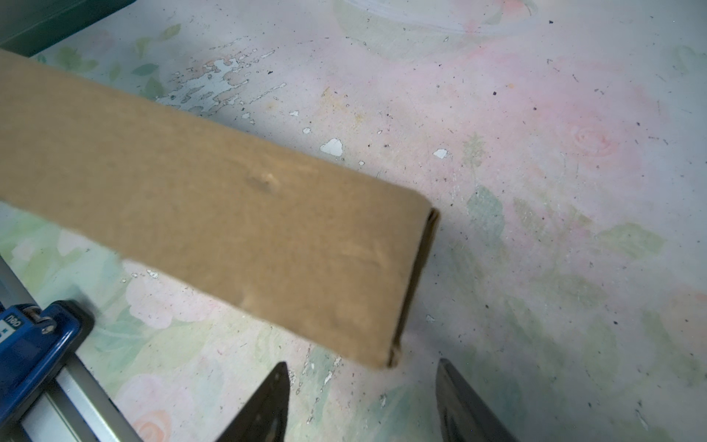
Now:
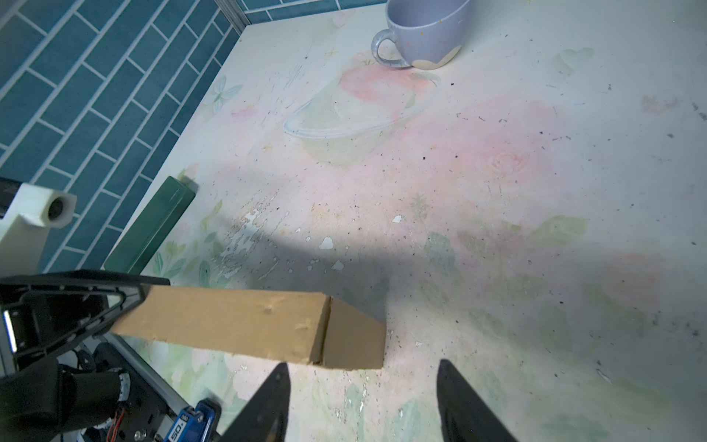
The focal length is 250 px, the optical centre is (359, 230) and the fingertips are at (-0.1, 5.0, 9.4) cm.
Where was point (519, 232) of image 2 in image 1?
[586, 226]
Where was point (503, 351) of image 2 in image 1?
[535, 360]
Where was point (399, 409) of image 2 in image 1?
[382, 394]
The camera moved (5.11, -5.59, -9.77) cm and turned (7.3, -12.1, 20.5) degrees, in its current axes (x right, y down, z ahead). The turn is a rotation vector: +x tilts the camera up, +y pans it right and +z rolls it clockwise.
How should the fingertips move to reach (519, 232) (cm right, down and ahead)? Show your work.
Match in image 1: (586, 226)
Lens distortion: small
Corrected for the turn = (586, 226) rotated by (-7.3, 12.1, -20.5) degrees = (685, 151)
Shift in x = 685 - 519 = 166 px
Pixels from centre = 685 - 359 = 326 px
Depth = (focal length · move right - pixels from centre · move ahead) / shift = (250 · 5.11 - 326 · (-9.77)) / 166 = (1277.5 - (-3185.02)) / 166 = 4462.52 / 166 = 26.9 cm
Right of the camera = (x - centre x) · depth / focal length = (519 - 359) · 26.9 / 250 = 17.2 cm
Down from the camera = (y - centre y) · depth / focal length = (232 - 230) · 26.9 / 250 = 0.2 cm
Offset = (right, down, depth) - fingertips = (17.2, 0.2, 26.9) - (-0.1, 5.0, 9.4) = (17.3, -4.8, 17.5) cm
Between the fingers? no
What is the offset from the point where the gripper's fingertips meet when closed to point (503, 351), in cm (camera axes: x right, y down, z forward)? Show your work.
Match in image 1: (535, 360)
Lens distortion: small
Corrected for the turn = (535, 360) rotated by (-7.3, 12.1, -20.5) degrees = (703, 334)
Shift in x = 703 - 503 = 200 px
Pixels from centre = 703 - 359 = 344 px
Depth = (focal length · move right - pixels from centre · move ahead) / shift = (250 · 5.11 - 344 · (-9.77)) / 200 = (1277.5 - (-3360.88)) / 200 = 4638.38 / 200 = 23.2 cm
Right of the camera ≈ 13.4 cm
Down from the camera ≈ 10.5 cm
Offset = (right, down, depth) - fingertips = (13.4, 10.5, 23.2) - (-0.1, 5.0, 9.4) = (13.5, 5.5, 13.8) cm
Between the fingers? no
